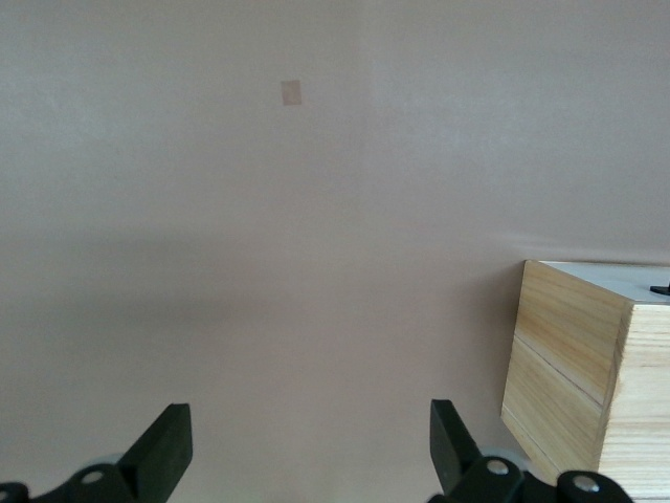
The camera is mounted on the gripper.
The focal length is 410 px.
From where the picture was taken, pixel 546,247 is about 580 mm away.
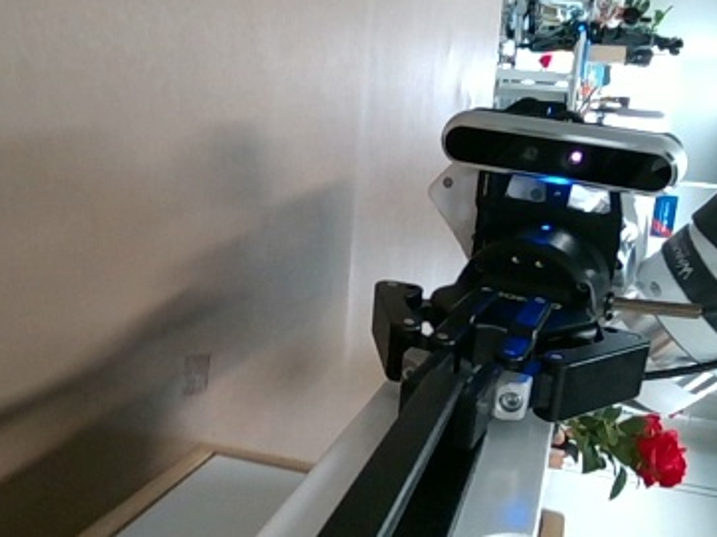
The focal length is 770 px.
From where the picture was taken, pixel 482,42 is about 1280 mm away.
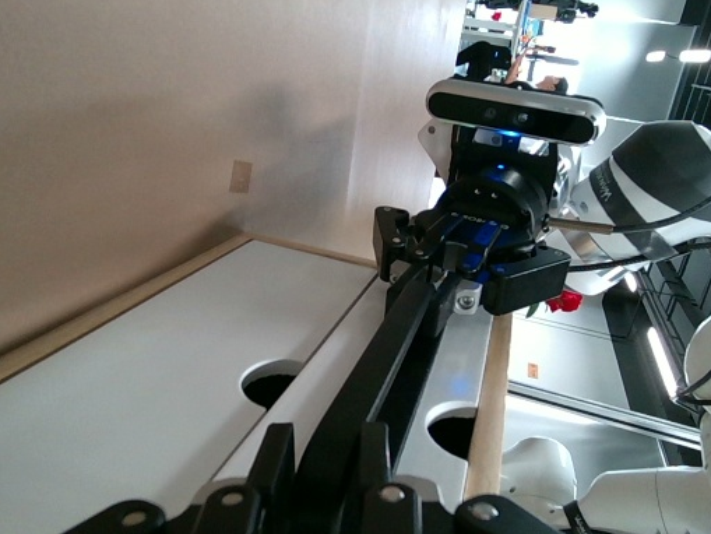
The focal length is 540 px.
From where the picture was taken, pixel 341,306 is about 324 mm away.
